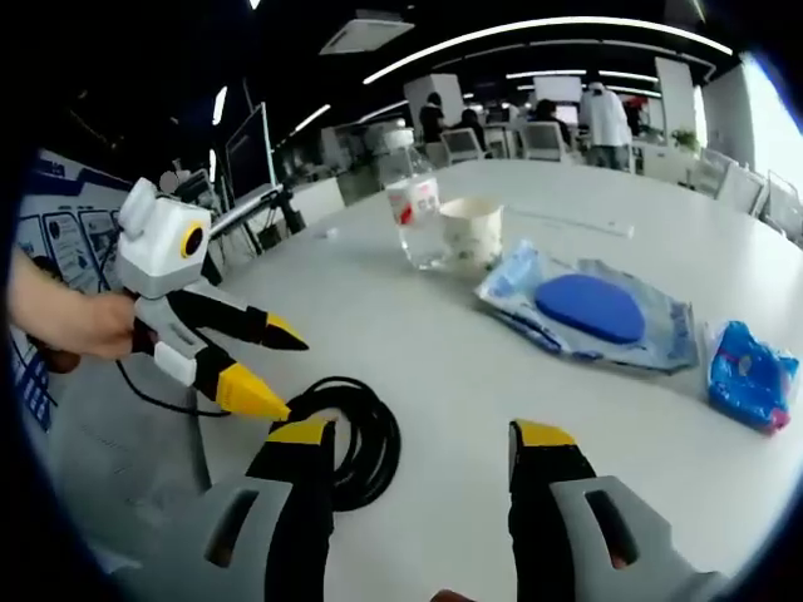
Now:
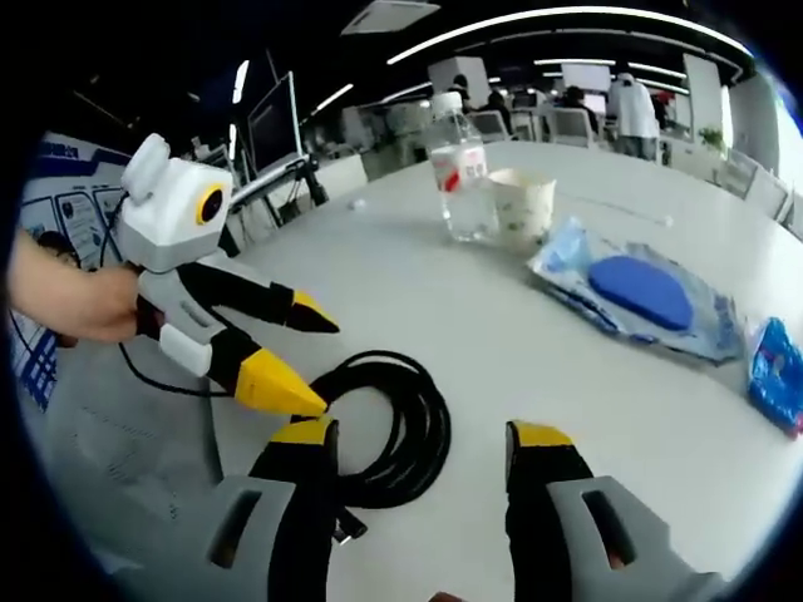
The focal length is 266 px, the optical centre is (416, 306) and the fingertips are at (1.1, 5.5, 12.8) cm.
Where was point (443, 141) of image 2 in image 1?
[398, 175]
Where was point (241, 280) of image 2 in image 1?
[221, 304]
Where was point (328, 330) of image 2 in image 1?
[298, 348]
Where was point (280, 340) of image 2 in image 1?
[255, 358]
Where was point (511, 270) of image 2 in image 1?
[461, 295]
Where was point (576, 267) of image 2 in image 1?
[523, 290]
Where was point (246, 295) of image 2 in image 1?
[226, 317]
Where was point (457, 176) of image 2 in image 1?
[410, 209]
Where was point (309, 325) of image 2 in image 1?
[281, 344]
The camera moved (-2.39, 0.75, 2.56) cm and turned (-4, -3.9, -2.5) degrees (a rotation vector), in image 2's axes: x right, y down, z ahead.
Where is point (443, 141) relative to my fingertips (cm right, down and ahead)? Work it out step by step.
In image 1: (398, 175)
Lens distortion: too large to triangulate
Depth ≈ 23.9 cm
Right of the camera ≈ 2.8 cm
Down from the camera ≈ -17.4 cm
Offset = (right, down, depth) − fingertips = (2.8, -17.4, 23.9) − (1.1, 5.5, 12.8) = (1.7, -22.9, 11.1) cm
Would the fingertips close on that exact spot? no
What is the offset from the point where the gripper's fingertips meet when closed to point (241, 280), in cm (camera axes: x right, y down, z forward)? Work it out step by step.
In image 1: (221, 304)
Lens distortion: too large to triangulate
Depth ≈ 16.8 cm
Right of the camera ≈ -13.2 cm
Down from the camera ≈ -2.0 cm
Offset = (right, down, depth) − fingertips = (-13.2, -2.0, 16.8) − (1.1, 5.5, 12.8) = (-14.3, -7.5, 4.0) cm
Would the fingertips close on that exact spot? no
